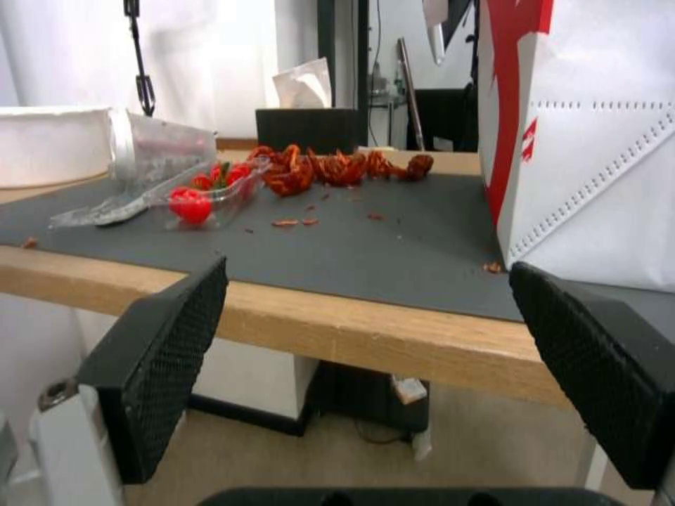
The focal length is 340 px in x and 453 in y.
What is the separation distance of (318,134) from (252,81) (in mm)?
228

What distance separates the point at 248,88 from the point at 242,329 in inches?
29.24

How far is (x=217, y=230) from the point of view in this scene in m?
0.383

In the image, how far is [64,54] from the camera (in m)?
1.056

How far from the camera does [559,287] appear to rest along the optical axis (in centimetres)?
10.0

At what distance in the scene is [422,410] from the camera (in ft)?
3.927

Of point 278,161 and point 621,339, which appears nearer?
point 621,339

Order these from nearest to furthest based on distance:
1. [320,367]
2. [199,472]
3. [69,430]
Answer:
[69,430]
[199,472]
[320,367]

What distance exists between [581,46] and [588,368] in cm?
22.6

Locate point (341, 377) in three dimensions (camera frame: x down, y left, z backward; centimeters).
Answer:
(36.2, -1.5, -133.5)

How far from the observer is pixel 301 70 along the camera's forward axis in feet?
2.571

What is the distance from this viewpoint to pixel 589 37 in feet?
0.771

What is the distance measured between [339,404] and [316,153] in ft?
2.375

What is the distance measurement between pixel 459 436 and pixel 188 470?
91.8 centimetres

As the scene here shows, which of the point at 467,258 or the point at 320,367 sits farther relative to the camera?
the point at 320,367

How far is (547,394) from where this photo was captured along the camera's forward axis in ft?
0.669

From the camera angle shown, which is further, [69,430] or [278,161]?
[278,161]

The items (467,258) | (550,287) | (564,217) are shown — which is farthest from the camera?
(467,258)

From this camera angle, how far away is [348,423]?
124.3 cm

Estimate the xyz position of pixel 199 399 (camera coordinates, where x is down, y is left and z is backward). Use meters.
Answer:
(0.414, 0.524, -1.289)

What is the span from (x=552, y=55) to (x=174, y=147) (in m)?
0.536

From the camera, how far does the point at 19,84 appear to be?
1128 millimetres

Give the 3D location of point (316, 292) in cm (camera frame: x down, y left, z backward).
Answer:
(2.3, 1.7, -27.0)
